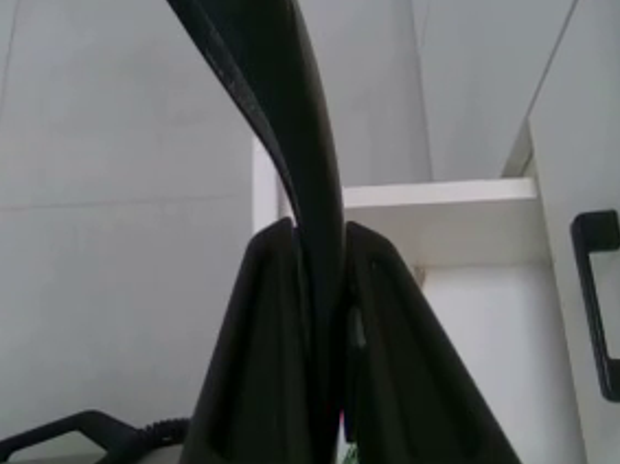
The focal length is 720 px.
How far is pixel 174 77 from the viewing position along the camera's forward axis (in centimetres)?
124.9

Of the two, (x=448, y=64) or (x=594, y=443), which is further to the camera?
(x=448, y=64)

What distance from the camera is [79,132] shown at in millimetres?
1230

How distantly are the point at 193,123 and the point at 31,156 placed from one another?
29.4cm

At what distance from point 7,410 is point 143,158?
0.46 meters

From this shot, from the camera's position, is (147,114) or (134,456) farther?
(147,114)

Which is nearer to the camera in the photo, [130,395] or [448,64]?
[448,64]

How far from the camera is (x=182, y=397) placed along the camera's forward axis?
1.04 meters

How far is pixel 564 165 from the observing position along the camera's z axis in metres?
0.47

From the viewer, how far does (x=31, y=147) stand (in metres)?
1.23

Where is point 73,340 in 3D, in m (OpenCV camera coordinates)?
(-0.373, 0.171, 1.088)

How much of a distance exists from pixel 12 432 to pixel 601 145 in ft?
3.14

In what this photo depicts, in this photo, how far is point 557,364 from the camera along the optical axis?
63.8 cm

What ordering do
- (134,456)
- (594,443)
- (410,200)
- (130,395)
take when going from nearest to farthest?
(594,443) < (410,200) < (134,456) < (130,395)

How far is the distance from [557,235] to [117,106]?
93.8cm

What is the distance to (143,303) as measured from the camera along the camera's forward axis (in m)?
1.10

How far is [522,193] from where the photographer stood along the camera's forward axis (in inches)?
22.03

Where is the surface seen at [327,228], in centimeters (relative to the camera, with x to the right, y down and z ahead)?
(0.2, 0.0, 10.7)

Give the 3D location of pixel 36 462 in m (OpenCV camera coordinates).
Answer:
(-0.316, 0.266, 0.787)

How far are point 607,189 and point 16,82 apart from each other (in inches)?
45.89

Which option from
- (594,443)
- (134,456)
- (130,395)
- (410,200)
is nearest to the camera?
(594,443)

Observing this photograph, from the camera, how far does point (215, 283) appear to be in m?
1.10

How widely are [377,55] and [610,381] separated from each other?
0.90 m
